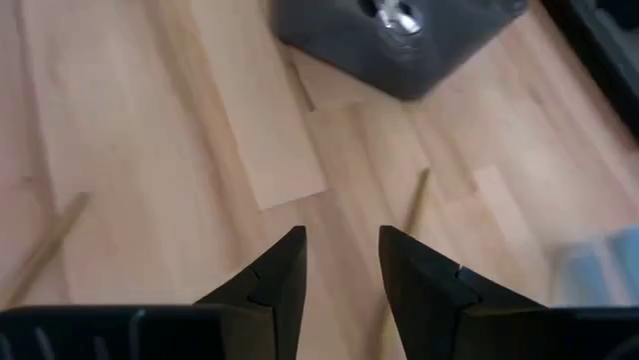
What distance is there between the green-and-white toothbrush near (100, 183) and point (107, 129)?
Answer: green-and-white toothbrush not visible
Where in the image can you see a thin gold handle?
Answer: (417, 204)
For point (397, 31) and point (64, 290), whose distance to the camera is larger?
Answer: point (397, 31)
